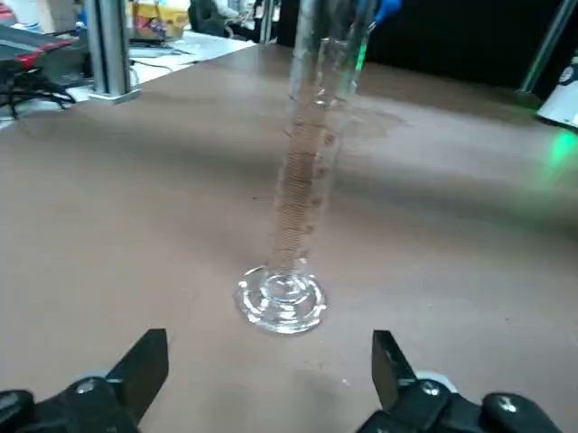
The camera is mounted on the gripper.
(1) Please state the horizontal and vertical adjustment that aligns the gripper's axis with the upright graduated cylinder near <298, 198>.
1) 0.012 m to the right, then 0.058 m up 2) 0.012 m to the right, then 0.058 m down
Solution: 1
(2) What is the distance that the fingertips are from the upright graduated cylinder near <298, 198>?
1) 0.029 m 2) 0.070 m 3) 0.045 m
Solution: 2
